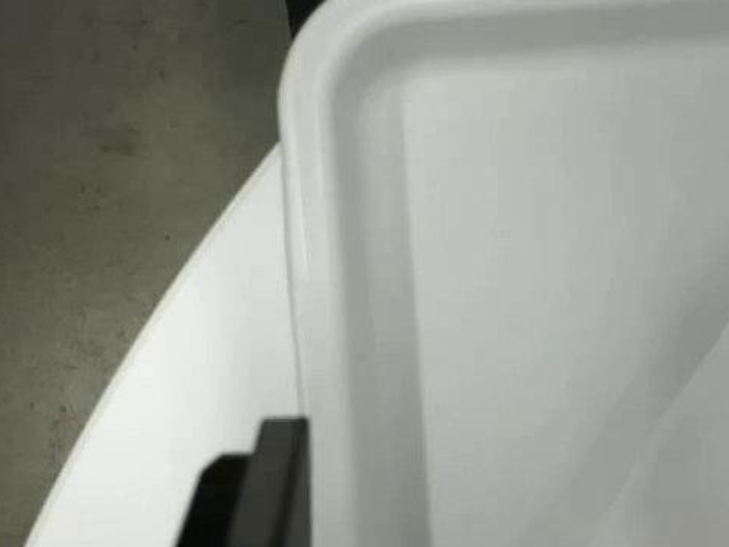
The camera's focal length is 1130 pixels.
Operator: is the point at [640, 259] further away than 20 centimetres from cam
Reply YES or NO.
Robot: YES
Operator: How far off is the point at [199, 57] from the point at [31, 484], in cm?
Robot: 42.2 centimetres
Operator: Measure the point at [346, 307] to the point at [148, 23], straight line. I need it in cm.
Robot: 83.2 centimetres
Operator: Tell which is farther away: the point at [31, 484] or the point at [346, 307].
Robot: The point at [31, 484]
